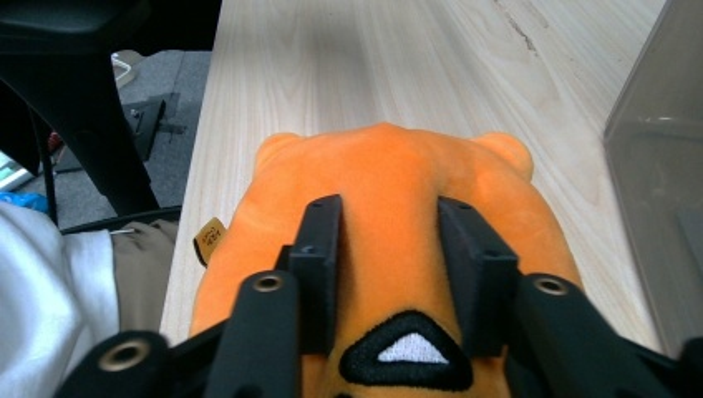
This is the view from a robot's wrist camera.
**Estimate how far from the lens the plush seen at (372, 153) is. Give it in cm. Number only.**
11.6

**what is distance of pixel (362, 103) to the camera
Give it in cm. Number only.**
26.4

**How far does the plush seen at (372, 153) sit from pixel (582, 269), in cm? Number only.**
13.4

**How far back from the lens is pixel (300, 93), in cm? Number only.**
27.7

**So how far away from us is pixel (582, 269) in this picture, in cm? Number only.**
17.8

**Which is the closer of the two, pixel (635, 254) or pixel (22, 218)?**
pixel (635, 254)

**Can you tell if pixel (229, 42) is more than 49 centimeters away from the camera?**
No

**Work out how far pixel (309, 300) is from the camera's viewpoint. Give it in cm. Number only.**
7.3

